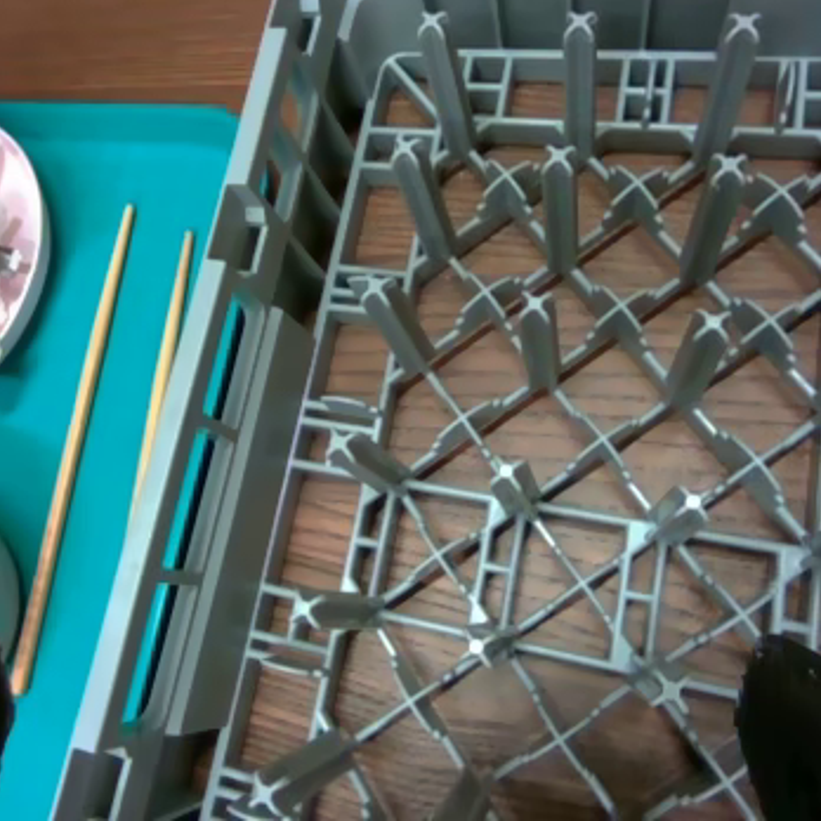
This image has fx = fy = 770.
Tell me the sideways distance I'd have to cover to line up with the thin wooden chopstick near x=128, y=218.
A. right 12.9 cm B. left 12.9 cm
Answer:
B
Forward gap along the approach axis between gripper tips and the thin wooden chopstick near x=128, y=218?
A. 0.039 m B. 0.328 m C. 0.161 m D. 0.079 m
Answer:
B
